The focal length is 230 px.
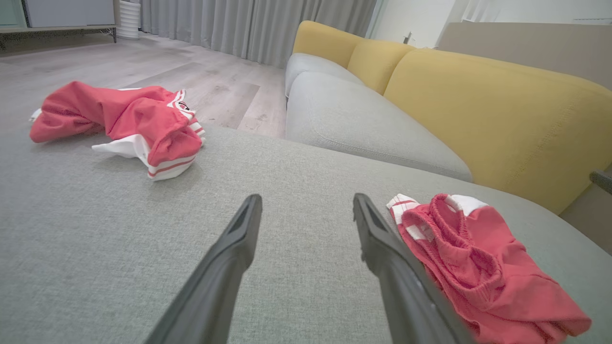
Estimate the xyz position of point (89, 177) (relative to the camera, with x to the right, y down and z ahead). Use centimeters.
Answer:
(-21.7, -0.5, 22.5)

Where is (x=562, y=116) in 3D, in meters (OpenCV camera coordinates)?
(0.666, -0.171, 0.572)

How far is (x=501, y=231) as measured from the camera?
0.267 metres

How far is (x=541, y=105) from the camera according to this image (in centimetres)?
61.3

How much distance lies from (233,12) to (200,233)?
3.761 m

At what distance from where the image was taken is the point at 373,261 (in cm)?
8.3

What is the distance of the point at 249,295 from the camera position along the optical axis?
172 mm

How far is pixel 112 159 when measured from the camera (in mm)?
255

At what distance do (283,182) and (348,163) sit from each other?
0.160 metres

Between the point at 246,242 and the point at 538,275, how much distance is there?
28.2 cm

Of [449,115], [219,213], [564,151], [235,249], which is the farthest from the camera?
[449,115]

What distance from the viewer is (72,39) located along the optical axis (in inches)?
75.44

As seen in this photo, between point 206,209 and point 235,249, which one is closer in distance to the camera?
point 235,249

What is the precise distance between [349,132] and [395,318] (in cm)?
62.1

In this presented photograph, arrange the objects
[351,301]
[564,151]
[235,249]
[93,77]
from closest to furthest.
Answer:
[235,249], [351,301], [564,151], [93,77]

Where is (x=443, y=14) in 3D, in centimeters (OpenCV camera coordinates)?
(98.4, -120.8, 161.8)

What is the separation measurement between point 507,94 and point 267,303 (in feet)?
3.051

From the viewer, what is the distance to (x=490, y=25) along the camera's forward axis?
1209mm

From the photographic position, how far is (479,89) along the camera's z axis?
2.691 feet

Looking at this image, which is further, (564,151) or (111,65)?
(111,65)

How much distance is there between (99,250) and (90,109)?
7.66 inches

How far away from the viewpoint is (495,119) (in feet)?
2.408

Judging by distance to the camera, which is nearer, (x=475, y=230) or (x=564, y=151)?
(x=475, y=230)
